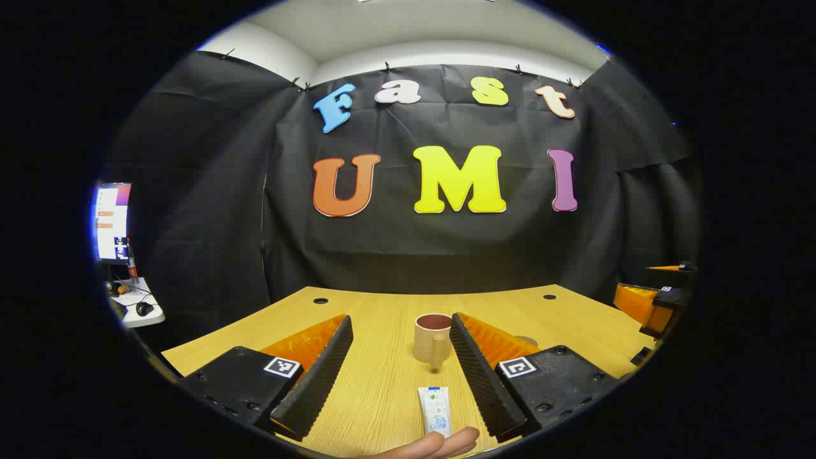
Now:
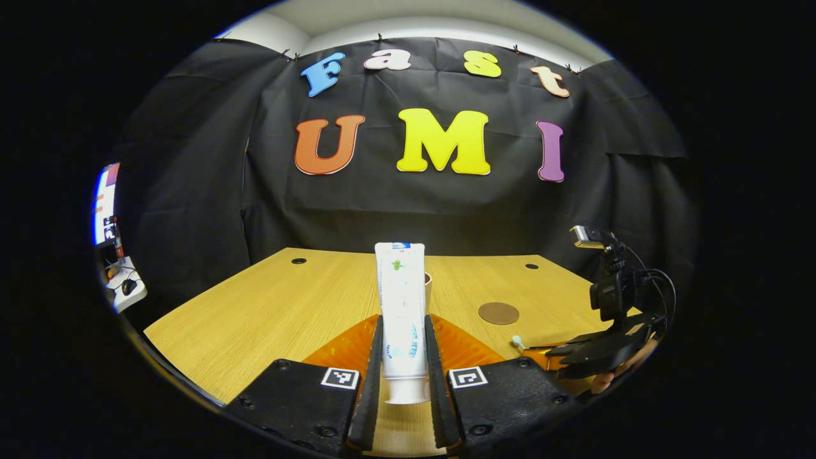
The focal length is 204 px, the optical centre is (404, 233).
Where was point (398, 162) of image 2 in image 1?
[416, 203]
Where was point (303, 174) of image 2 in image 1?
[323, 216]
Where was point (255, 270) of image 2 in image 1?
[275, 309]
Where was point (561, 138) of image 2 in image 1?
[572, 164]
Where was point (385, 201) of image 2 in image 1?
[405, 243]
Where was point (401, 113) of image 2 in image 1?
[416, 152]
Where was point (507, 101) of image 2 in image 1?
[517, 130]
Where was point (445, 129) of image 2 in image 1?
[460, 166]
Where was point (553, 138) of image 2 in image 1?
[564, 165]
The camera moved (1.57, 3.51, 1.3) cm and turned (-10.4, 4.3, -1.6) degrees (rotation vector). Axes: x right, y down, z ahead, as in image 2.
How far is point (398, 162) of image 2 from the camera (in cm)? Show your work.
Same point in image 1: (416, 203)
Lens distortion: too large to triangulate
Estimated depth ≈ 70.7 cm
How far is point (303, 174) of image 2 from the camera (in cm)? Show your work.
Same point in image 1: (323, 216)
Lens distortion: too large to triangulate
Estimated depth ≈ 70.9 cm
